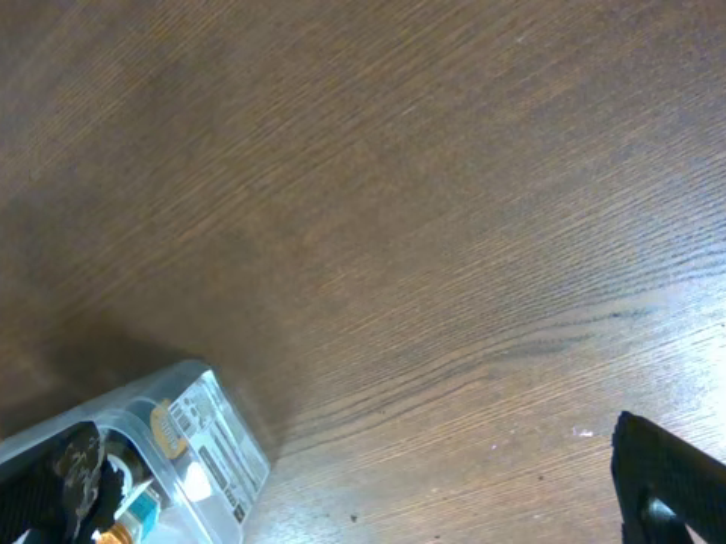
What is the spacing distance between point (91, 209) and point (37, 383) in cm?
16.7

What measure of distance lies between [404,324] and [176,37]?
227mm

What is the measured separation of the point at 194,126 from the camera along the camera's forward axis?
30.5 cm

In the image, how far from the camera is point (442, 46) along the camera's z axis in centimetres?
26.7

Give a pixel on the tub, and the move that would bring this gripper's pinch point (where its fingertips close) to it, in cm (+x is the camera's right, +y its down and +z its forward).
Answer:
(200, 438), offset (-9.7, 7.0, 20.7)

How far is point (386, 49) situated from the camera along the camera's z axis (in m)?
0.273

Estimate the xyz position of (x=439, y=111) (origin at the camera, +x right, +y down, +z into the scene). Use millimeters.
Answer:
(43, -90, 277)

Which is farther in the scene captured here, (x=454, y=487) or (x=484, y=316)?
(x=454, y=487)

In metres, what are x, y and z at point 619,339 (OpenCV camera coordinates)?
(0.150, 0.040, 0.295)

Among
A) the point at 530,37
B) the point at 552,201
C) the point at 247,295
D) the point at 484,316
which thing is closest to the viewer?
the point at 530,37

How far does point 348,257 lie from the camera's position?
31.1 cm

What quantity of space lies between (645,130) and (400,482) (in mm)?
271

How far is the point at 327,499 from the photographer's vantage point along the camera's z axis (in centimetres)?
36.8

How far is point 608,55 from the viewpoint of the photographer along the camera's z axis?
25.5 centimetres

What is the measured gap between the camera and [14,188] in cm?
34.3

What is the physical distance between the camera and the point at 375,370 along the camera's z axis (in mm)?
330

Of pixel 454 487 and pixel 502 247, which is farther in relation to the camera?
pixel 454 487

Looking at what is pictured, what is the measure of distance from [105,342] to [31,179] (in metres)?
0.131
